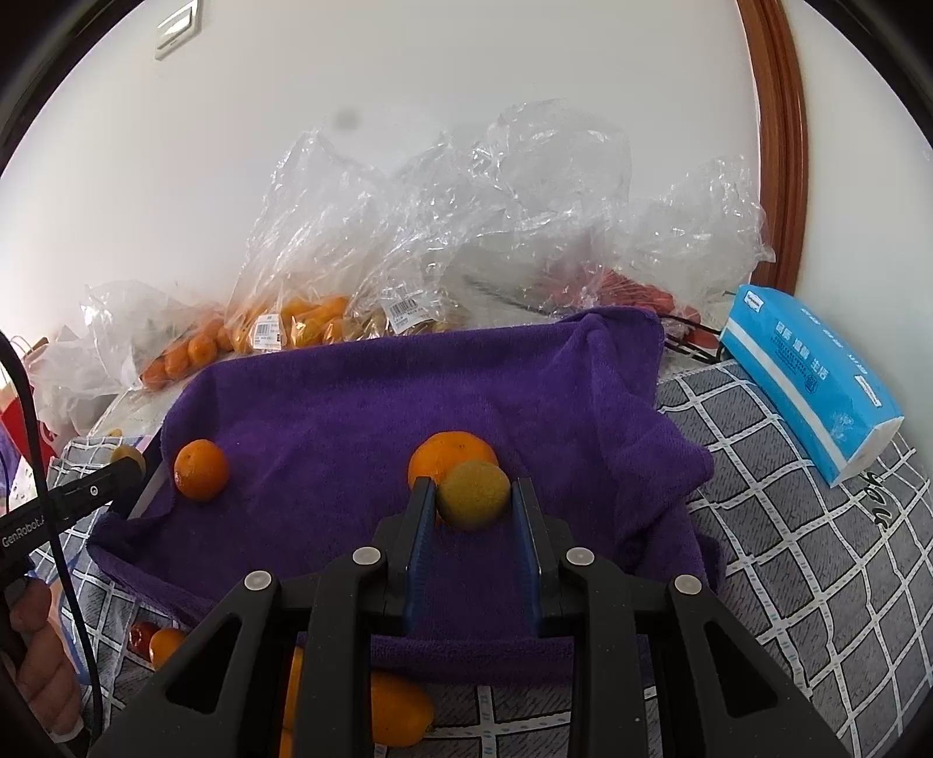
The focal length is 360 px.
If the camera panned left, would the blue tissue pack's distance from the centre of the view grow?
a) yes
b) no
a
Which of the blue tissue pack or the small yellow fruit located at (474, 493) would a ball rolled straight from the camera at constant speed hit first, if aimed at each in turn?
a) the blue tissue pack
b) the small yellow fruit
b
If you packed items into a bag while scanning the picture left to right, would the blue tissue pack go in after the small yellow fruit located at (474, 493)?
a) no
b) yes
b
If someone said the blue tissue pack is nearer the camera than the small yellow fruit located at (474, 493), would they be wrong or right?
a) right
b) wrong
b
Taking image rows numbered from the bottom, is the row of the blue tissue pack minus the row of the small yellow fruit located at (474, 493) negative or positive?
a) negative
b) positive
b
